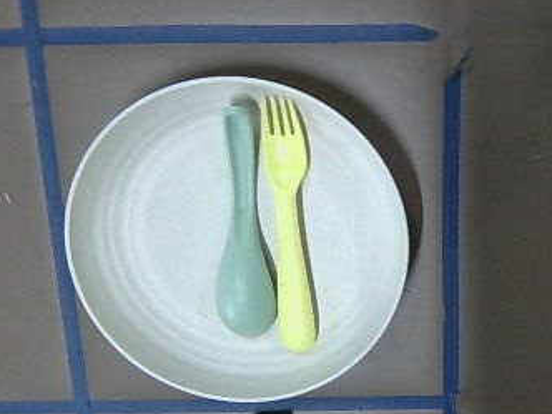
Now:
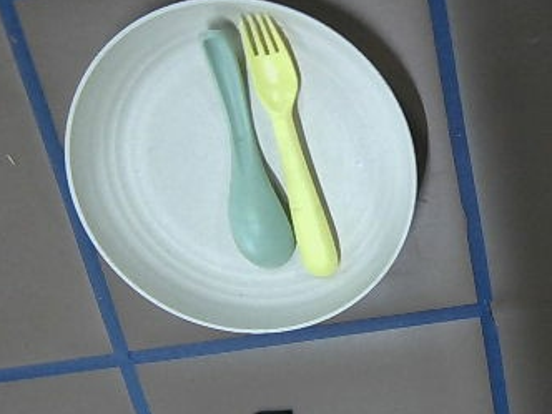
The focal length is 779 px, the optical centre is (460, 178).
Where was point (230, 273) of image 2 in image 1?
[207, 333]
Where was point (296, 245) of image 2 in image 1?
[277, 318]
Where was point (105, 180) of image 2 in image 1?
[99, 235]
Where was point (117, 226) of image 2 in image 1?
[104, 279]
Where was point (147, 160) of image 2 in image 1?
[140, 219]
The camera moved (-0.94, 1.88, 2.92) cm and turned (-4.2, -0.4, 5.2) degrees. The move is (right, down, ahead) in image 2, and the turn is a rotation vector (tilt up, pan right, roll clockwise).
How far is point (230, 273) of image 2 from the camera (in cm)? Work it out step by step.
In image 1: (207, 333)
Lens distortion: small
With the camera's turn undone = (207, 333) rotated by (4.2, 0.4, -5.2) degrees = (228, 296)
Shift in y = 296 - 273 = 23 px
Pixels from centre = 296 - 178 = 118 px
Depth = (focal length · move down - pixels from centre · move ahead) / shift = (779 · 1.88 - 118 · 2.92) / 23 = (1464.52 - 344.56) / 23 = 1119.96 / 23 = 48.7 cm
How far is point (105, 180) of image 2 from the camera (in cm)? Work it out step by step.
In image 1: (99, 235)
Lens distortion: small
With the camera's turn undone = (99, 235) rotated by (4.2, 0.4, -5.2) degrees = (111, 210)
Shift in y = 210 - 180 = 30 px
Pixels from centre = 210 - 178 = 32 px
Depth = (focal length · move down - pixels from centre · move ahead) / shift = (779 · 1.88 - 32 · 2.92) / 30 = (1464.52 - 93.44) / 30 = 1371.08 / 30 = 45.7 cm
